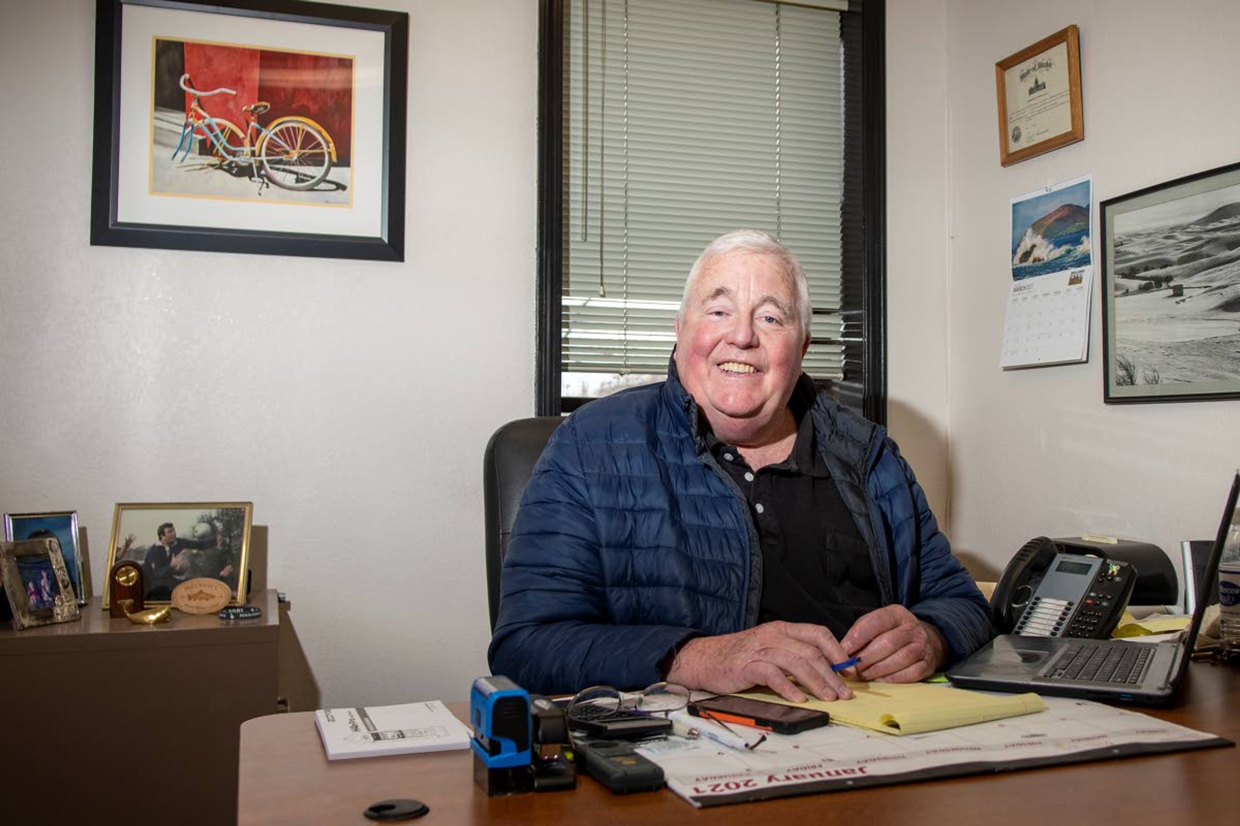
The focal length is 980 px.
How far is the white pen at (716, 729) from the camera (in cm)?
95.8
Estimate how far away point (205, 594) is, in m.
2.027
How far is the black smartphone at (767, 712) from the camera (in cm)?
97.9
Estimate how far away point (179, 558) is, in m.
2.100
